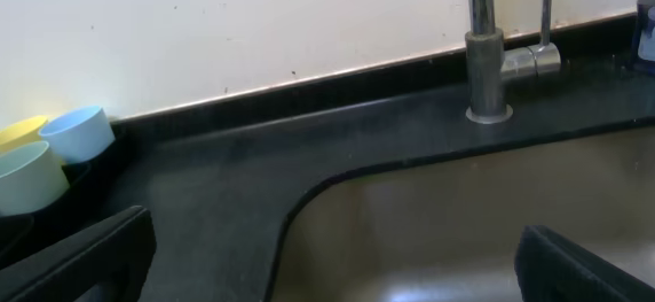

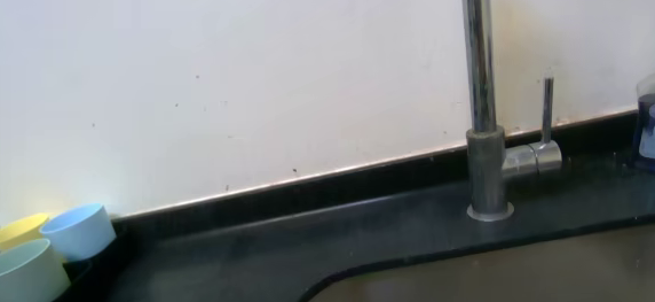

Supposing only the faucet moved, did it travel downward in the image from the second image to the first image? No
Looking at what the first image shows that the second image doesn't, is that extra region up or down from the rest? Down
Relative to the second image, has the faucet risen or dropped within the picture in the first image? Risen
